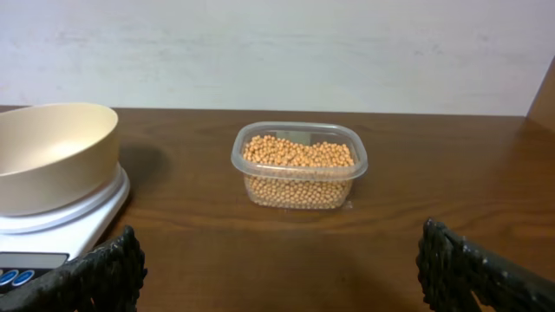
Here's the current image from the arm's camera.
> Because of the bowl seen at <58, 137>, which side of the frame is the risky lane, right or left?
Left.
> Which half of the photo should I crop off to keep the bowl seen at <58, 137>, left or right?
Right.
